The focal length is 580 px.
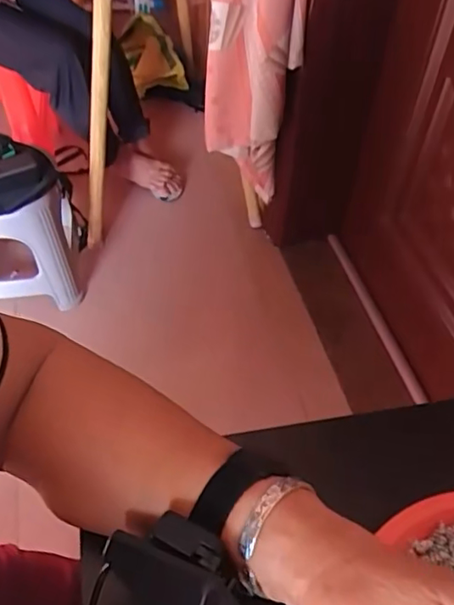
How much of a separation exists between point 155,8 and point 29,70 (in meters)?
1.290

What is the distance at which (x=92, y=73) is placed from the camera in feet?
4.270

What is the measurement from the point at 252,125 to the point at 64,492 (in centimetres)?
107.6

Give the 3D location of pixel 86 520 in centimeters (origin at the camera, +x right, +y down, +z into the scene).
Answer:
(-7.7, 11.9, 32.0)

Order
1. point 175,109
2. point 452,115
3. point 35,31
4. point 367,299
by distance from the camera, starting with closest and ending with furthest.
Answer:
point 452,115 < point 35,31 < point 367,299 < point 175,109

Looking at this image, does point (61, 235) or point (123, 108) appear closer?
point (61, 235)

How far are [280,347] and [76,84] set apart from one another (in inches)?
31.38

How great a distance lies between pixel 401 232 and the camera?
1318 millimetres

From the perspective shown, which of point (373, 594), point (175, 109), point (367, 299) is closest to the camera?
point (373, 594)

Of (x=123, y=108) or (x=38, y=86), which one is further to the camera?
(x=123, y=108)

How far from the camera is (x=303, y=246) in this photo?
160.5 cm

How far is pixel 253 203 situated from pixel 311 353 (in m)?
0.430

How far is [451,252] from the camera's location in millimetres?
1118

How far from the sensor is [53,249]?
1.249 metres

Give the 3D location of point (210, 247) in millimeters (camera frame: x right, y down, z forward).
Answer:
(-47, -153, 1596)

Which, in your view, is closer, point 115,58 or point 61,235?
point 61,235

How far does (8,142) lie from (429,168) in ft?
2.881

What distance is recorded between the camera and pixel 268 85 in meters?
1.162

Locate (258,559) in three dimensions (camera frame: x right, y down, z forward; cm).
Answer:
(1.4, 11.7, 26.6)

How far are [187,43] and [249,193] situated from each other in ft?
3.208

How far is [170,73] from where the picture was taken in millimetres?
1833

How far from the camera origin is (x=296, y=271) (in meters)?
1.601

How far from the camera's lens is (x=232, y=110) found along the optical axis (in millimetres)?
1275
